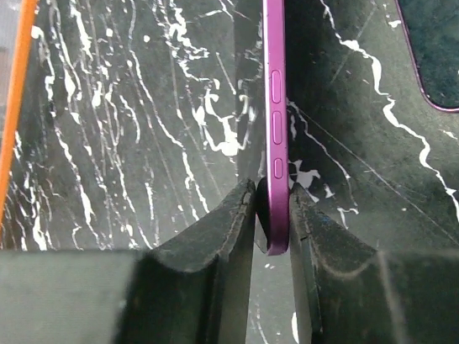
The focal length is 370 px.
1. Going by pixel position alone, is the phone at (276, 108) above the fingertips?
yes
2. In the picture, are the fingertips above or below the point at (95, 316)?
above
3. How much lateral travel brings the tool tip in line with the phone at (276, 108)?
0.1 inches right
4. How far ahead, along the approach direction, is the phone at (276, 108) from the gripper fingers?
approximately 0.3 inches
